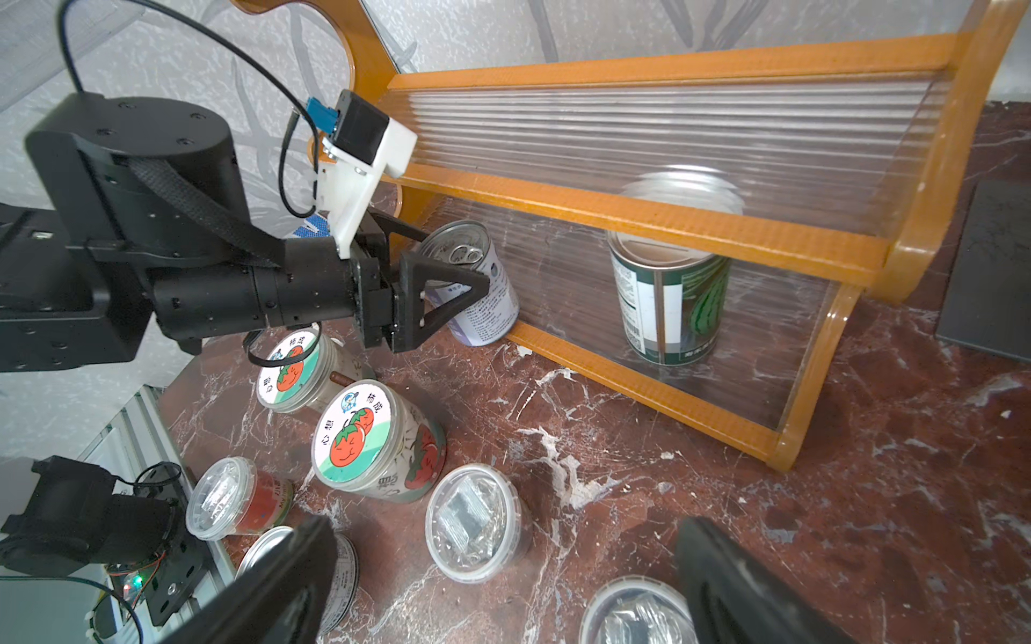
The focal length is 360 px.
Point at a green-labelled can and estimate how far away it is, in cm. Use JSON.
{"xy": [671, 280], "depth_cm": 21.1}
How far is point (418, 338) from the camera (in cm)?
26.1
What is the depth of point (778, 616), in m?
0.06
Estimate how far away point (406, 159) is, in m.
0.24
